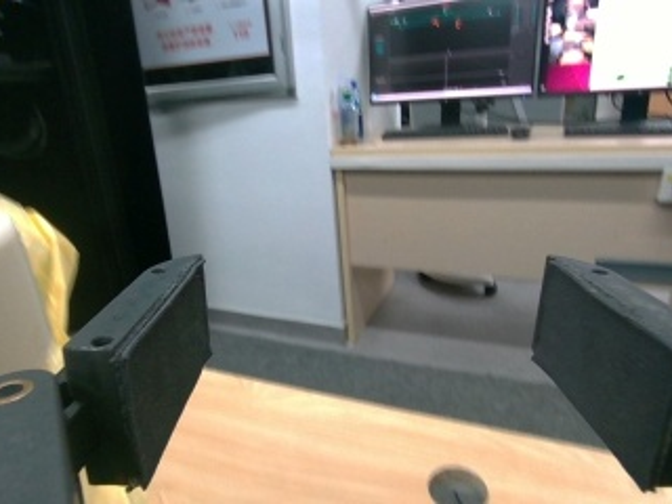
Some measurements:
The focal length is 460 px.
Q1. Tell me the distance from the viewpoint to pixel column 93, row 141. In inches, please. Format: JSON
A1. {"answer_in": 54.5}

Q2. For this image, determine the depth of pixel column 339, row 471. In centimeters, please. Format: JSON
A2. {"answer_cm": 41.6}

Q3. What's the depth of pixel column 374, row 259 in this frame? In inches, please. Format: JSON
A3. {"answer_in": 62.2}

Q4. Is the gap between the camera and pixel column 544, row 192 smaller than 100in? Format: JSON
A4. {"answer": true}

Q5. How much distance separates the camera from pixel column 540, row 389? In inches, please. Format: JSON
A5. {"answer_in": 54.8}

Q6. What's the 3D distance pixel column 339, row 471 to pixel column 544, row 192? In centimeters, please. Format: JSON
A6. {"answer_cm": 110.9}

